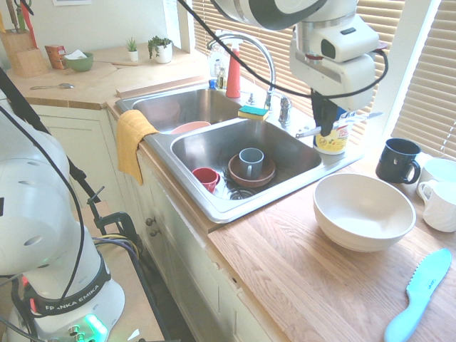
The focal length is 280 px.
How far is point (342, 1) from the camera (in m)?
0.378
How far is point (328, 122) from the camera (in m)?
0.526
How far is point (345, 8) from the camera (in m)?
0.383
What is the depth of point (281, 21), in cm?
35.2
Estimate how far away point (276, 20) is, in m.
0.350
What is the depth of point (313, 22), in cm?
39.8
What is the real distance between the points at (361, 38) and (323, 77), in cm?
9.1
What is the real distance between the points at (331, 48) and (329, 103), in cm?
12.1
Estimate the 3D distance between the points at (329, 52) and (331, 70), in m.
0.046
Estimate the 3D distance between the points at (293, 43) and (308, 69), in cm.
6.1
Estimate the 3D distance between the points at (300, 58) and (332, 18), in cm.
12.7
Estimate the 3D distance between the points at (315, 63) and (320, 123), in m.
0.124
